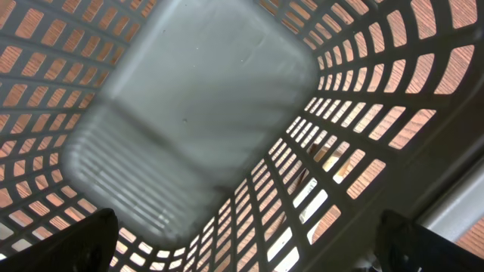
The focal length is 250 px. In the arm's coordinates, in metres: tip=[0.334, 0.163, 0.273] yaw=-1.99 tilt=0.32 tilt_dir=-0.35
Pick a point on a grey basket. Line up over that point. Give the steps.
Grey basket: pixel (372, 149)
Where the gripper would land: (246, 135)
Error right in the image ~ 0.080 m
Error up in the image ~ 0.018 m, after correcting for the viewing angle (in raw pixels, the point is below the landing spot)
Image right, in the arm's axes = (cos(yaw), sin(yaw)) = (cos(-1.99), sin(-1.99)) = (-0.407, -0.913)
Image up, in the arm's axes = (-sin(yaw), cos(yaw)) = (0.913, -0.407)
Move = error right * image right + error up * image up = 0.080 * (-0.407, -0.913) + 0.018 * (0.913, -0.407) = (-0.016, -0.080) m
Goal = tip + move = (0.334, 0.163) + (-0.016, -0.080) = (0.318, 0.083) m
Distance to move = sqrt((-0.016)**2 + (-0.080)**2) = 0.082 m
Already lined up (within 0.02 m)? 0.082 >= 0.02, so no
